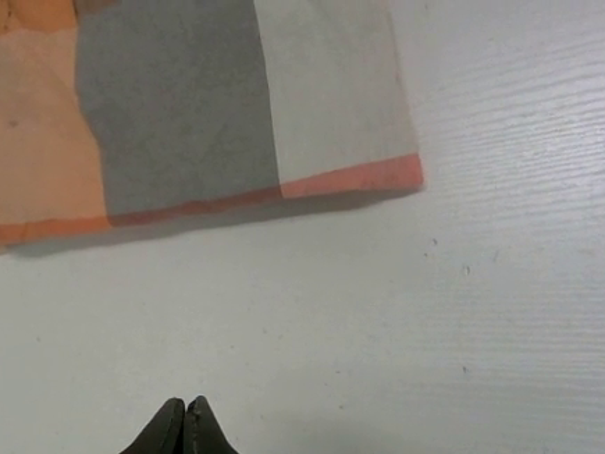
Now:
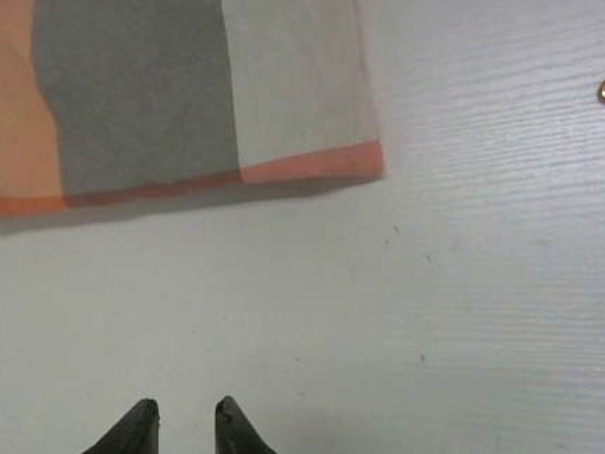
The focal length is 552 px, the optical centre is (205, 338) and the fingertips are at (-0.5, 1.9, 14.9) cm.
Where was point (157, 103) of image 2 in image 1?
[197, 125]
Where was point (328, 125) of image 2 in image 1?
[366, 140]
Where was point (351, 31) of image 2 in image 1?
[387, 48]
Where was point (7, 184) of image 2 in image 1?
[54, 206]
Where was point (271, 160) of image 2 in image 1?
[311, 176]
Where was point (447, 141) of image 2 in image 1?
[485, 153]
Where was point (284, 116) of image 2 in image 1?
[322, 133]
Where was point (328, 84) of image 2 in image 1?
[366, 100]
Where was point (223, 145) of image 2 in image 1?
[262, 163]
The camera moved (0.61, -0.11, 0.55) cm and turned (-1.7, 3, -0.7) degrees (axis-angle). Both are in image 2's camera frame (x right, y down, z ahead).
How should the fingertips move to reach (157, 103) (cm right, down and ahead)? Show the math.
In image 1: (197, 125)
Lens distortion: small
Corrected for the turn = (197, 125) rotated by (1.7, -3, 0.7) degrees = (171, 105)
Parallax in x = 171 - 157 = 14 px
Pixels from centre = 171 - 205 = -34 px
Depth = (focal length × move right - pixels from centre × move ahead) / parallax = (552 × 0.61 - (-34) × 0.55) / 14 = (336.72 - (-18.7)) / 14 = 355.42 / 14 = 25.4 cm
Right of the camera = (x - centre x) × depth / focal length = (157 - 205) × 25.4 / 552 = -2.2 cm
Down from the camera = (y - centre y) × depth / focal length = (103 - 338) × 25.4 / 552 = -10.8 cm
Offset = (right, down, depth) - fingertips = (-2.2, -10.8, 25.4) - (-0.5, 1.9, 14.9) = (-1.7, -12.7, 10.5) cm
If I closed now, would that point be between the fingertips? no
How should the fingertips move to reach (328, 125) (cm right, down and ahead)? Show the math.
In image 1: (366, 140)
Lens distortion: small
Corrected for the turn = (366, 140) rotated by (1.7, -3, 0.7) degrees = (339, 126)
Parallax in x = 339 - 328 = 11 px
Pixels from centre = 339 - 205 = 134 px
Depth = (focal length × move right - pixels from centre × move ahead) / parallax = (552 × 0.61 - 134 × 0.55) / 11 = (336.72 - 73.7) / 11 = 263.02 / 11 = 23.9 cm
Right of the camera = (x - centre x) × depth / focal length = (328 - 205) × 23.9 / 552 = 5.3 cm
Down from the camera = (y - centre y) × depth / focal length = (125 - 338) × 23.9 / 552 = -9.2 cm
Offset = (right, down, depth) - fingertips = (5.3, -9.2, 23.9) - (-0.5, 1.9, 14.9) = (5.8, -11.1, 9.0) cm
If I closed now, would that point be between the fingertips? no
